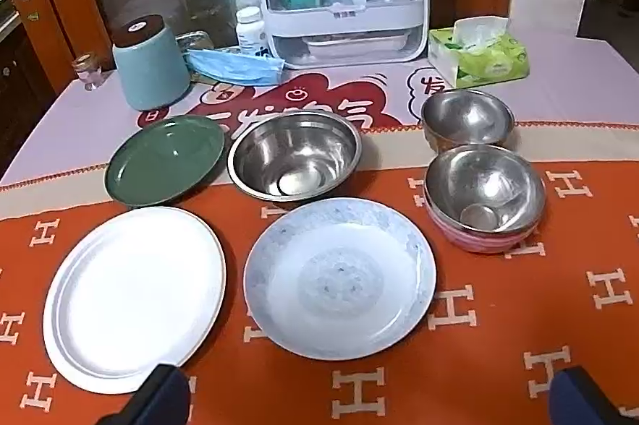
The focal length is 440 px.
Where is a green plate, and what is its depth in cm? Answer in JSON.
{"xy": [164, 159], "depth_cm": 55.4}
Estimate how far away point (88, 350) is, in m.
0.38
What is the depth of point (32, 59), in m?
1.34
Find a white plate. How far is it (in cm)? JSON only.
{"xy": [136, 296], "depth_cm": 42.2}
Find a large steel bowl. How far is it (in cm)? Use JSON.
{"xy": [293, 156], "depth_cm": 52.8}
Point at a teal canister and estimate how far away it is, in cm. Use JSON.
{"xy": [148, 55], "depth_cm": 56.4}
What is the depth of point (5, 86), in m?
1.19
